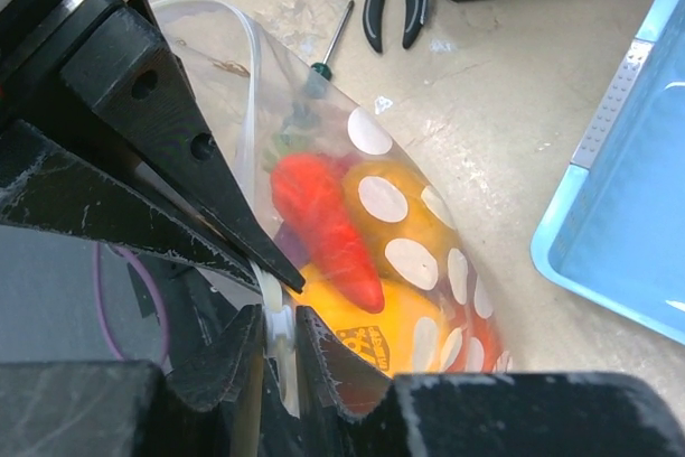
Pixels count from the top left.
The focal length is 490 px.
1. Checking alignment with the zip-top bag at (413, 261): does the arm go left or right?
right
2. In gripper-forward terms, how far away is the zip-top bag from the tips, in centimetres? Digits only.
6.7
3. Find the left/right offset of the food relative to the tips of the gripper. Give it in centimetres.
right: 2.0
